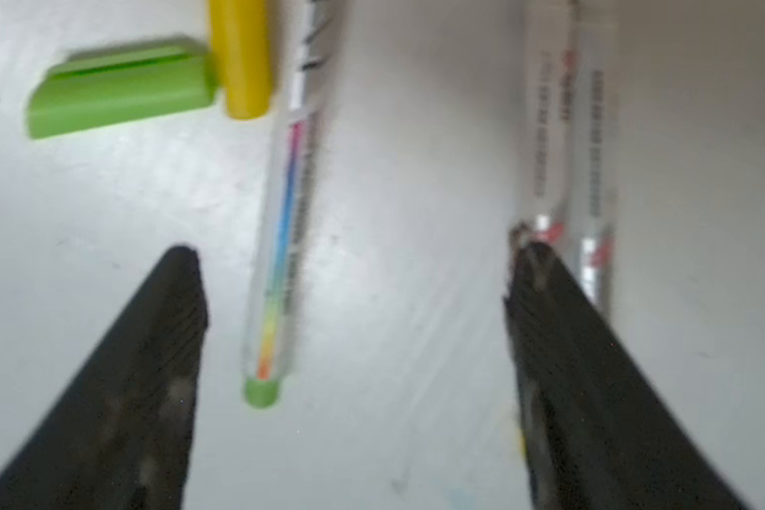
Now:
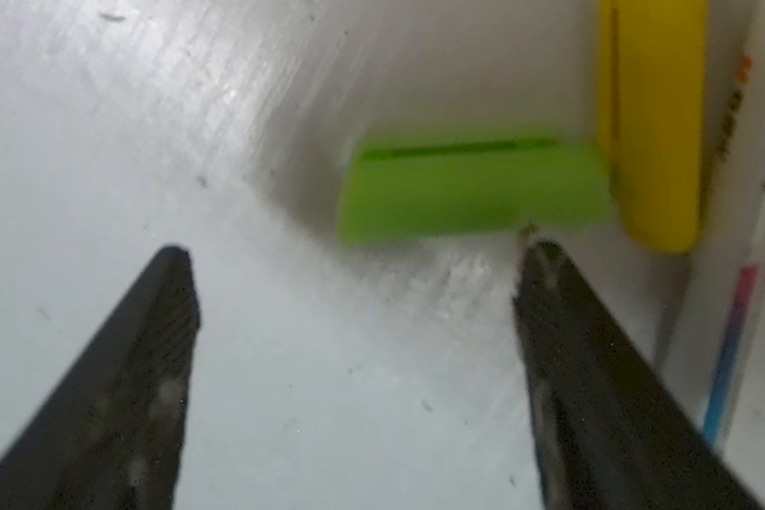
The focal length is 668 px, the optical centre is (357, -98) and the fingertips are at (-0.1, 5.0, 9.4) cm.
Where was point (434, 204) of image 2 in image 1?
[101, 106]
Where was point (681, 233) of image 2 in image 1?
[254, 107]
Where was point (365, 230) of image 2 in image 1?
[55, 132]
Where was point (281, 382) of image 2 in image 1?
[9, 260]
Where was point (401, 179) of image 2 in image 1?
[78, 90]
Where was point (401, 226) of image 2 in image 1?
[80, 125]
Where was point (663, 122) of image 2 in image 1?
[239, 34]
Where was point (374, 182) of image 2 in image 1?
[59, 95]
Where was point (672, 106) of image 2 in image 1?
[244, 23]
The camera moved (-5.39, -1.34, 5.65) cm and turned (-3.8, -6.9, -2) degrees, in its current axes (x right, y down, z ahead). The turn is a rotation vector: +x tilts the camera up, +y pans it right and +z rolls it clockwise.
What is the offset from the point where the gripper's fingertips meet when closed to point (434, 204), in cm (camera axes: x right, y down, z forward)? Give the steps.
Match in image 1: (101, 106)
Lens distortion: small
Corrected for the turn = (101, 106) rotated by (3.8, 6.9, 2) degrees = (187, 45)
Disparity in x = 187 − 434 = -247 px
Pixels from centre = 187 − 357 = -170 px
Depth = (focal length × move right − pixels from centre × move ahead) ÷ disparity = (668 × (-5.39) − (-170) × 5.65) ÷ (-247) = (-3600.52 − (-960.5)) ÷ (-247) = -2640.02 ÷ (-247) = 10.7 cm
Right of the camera ≈ 1.2 cm
Down from the camera ≈ 4.5 cm
Offset = (right, down, depth) − fingertips = (1.2, 4.5, 10.7) − (-0.1, 5.0, 9.4) = (1.3, -0.5, 1.3) cm
Would the fingertips close on that exact spot? maybe
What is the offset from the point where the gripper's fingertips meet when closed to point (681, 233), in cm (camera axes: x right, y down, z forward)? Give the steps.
Match in image 1: (254, 107)
Lens distortion: small
Corrected for the turn = (254, 107) rotated by (3.8, 6.9, 2) degrees = (330, 55)
Disparity in x = 330 − 681 = -351 px
Pixels from centre = 330 − 357 = -27 px
Depth = (focal length × move right − pixels from centre × move ahead) ÷ disparity = (668 × (-5.39) − (-27) × 5.65) ÷ (-351) = (-3600.52 − (-152.55)) ÷ (-351) = -3447.97 ÷ (-351) = 9.8 cm
Right of the camera ≈ 4.8 cm
Down from the camera ≈ 4.6 cm
Offset = (right, down, depth) − fingertips = (4.8, 4.6, 9.8) − (-0.1, 5.0, 9.4) = (4.9, -0.4, 0.4) cm
Would the fingertips close on that exact spot? maybe
